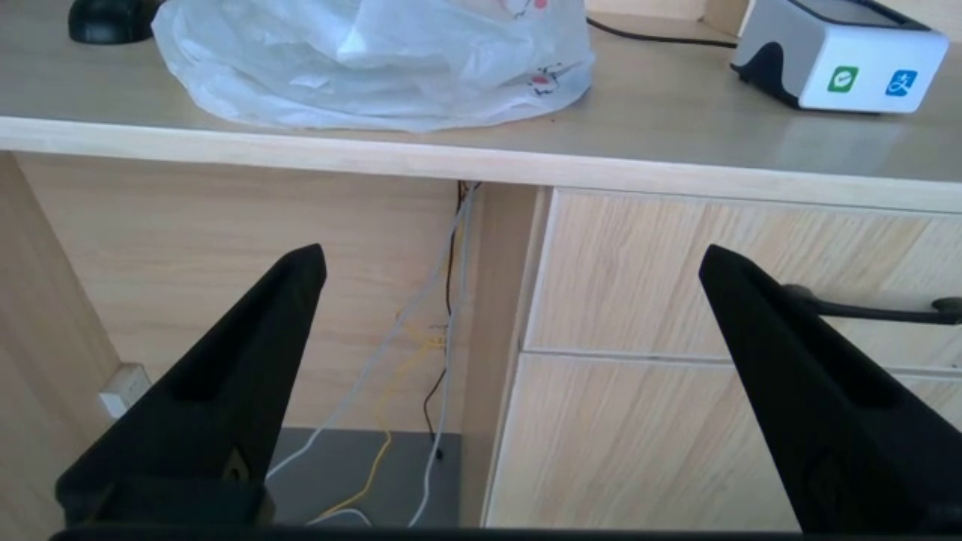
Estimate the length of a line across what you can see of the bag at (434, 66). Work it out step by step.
Physical size ~ 25.0 cm
Edge pixels: (169, 66), (589, 66)
Apparent size = 589 - 169 = 420 px
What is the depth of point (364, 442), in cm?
117.8
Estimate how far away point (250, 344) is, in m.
0.09
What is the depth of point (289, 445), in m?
1.17
